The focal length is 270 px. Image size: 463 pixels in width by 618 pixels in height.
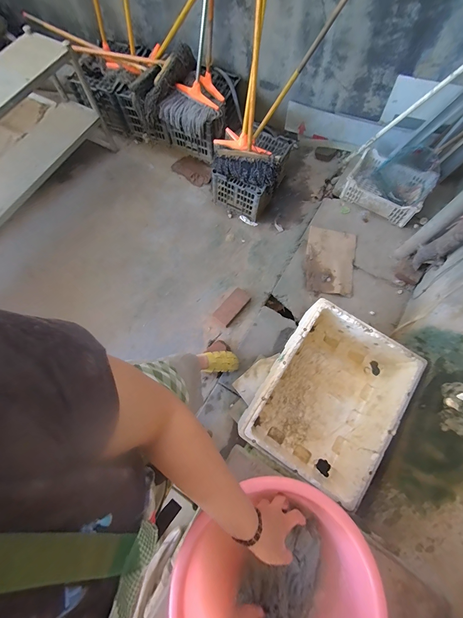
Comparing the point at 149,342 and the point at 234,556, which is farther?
the point at 149,342

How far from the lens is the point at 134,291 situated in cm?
162.3

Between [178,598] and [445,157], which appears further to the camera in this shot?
[445,157]

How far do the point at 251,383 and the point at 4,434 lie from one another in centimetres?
115.8

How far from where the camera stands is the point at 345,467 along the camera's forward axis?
1033mm

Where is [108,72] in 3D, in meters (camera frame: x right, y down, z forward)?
(-0.849, -1.640, 1.862)

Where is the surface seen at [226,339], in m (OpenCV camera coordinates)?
(-0.030, 0.176, 1.545)

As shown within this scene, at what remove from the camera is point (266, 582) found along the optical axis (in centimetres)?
52.2

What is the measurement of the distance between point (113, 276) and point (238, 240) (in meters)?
0.838

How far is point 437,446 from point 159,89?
227.7 cm

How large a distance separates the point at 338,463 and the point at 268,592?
0.677m

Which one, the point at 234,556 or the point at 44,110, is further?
the point at 44,110

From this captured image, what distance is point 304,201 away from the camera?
194.6cm

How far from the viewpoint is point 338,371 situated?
47.81 inches

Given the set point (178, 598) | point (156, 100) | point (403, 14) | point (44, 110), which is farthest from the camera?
point (44, 110)

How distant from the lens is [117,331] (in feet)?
5.055

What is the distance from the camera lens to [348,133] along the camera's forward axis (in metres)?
1.861

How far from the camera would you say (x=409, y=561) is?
67.0cm

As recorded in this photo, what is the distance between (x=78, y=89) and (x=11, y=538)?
2.723 metres

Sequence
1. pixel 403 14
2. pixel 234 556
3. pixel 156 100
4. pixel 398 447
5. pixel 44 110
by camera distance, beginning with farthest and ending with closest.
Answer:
pixel 44 110 → pixel 156 100 → pixel 403 14 → pixel 398 447 → pixel 234 556

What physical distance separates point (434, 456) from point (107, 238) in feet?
6.556

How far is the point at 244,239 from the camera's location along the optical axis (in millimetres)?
1805

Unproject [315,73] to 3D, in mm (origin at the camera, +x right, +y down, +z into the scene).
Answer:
(533, -1500, 1714)
